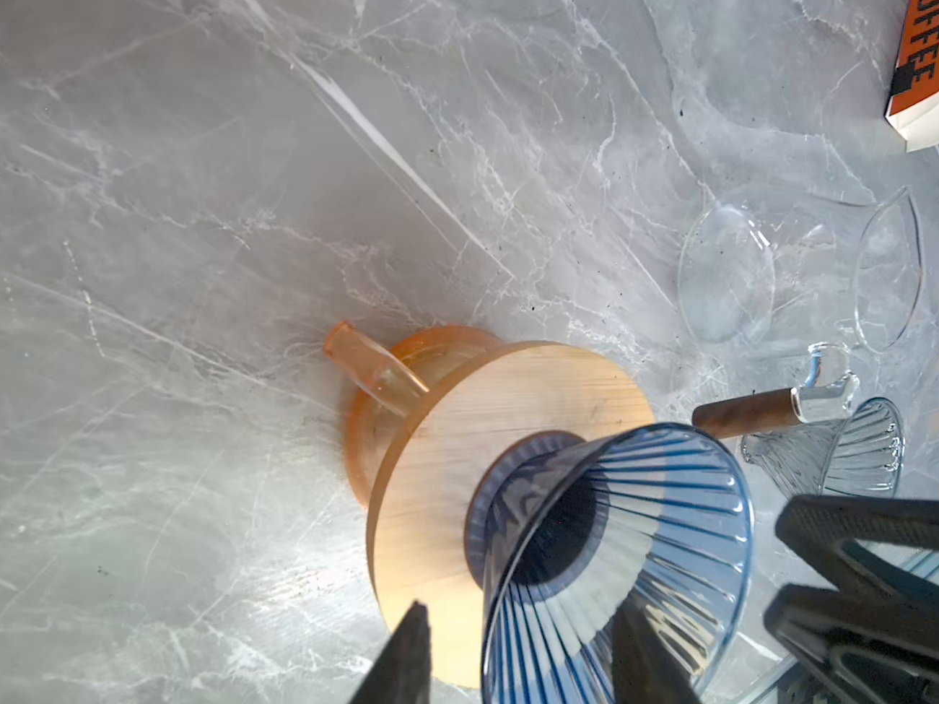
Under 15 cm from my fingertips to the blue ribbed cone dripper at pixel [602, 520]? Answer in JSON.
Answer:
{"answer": true}
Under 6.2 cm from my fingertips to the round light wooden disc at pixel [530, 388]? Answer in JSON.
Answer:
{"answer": false}
